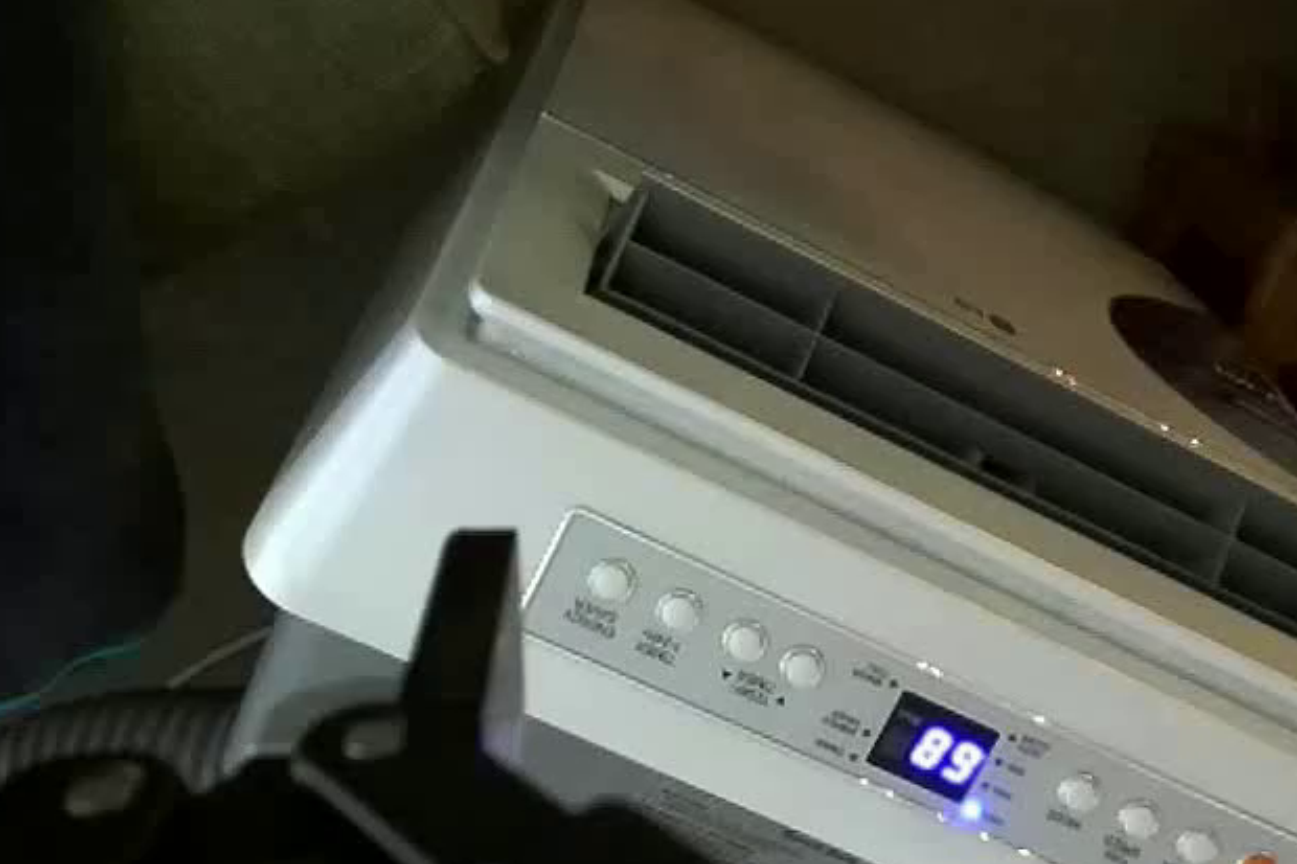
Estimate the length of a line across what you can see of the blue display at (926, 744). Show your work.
Actual size ≈ 3.7 cm
Edges: (885, 726), (979, 768)
Apparent size = √((979 − 885)² + (768 − 726)²) = 103 px
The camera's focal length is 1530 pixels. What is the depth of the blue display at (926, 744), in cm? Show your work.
Distance from the camera = focal length × actual size ÷ apparent size = 1530 × 3.7 ÷ 103 = 55.0 cm
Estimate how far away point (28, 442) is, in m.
0.520
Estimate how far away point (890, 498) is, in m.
0.527
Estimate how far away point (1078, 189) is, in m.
1.280
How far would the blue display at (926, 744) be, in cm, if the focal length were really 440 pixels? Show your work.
Distance from the camera = focal length × actual size ÷ apparent size = 440 × 3.7 ÷ 103 = 15.8 cm
